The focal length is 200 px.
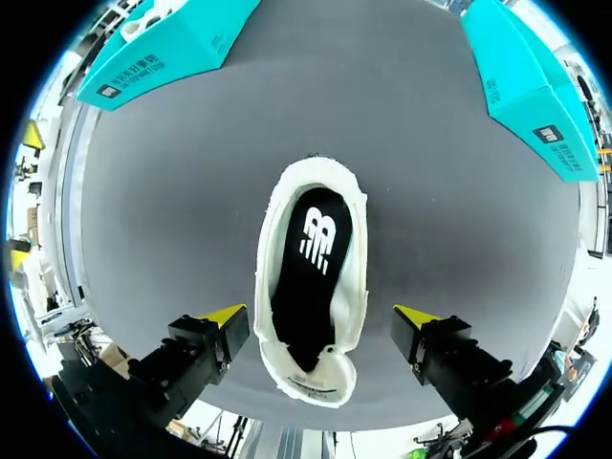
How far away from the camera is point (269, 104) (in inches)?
7.97

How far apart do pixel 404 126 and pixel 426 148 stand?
0.039 metres

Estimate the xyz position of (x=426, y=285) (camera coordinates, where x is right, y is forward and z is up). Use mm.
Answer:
(138, 231, -65)

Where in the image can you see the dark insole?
(310,276)

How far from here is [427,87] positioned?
0.191m

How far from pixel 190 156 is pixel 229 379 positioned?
36.7 cm

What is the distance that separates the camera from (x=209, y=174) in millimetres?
217

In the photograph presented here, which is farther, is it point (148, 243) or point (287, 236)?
point (148, 243)

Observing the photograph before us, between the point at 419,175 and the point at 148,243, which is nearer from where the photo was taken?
the point at 419,175

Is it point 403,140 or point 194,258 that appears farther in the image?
point 194,258

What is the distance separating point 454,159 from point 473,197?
0.059 meters

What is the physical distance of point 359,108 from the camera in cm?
20.1

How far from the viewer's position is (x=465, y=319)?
0.239 meters

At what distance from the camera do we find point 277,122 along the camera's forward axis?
0.206m

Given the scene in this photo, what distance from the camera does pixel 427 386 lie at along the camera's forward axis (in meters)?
0.260

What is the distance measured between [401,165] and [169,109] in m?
0.353

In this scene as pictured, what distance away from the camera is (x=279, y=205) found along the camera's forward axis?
140mm

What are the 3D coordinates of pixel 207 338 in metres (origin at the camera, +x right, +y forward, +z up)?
(-0.044, 0.061, -0.040)
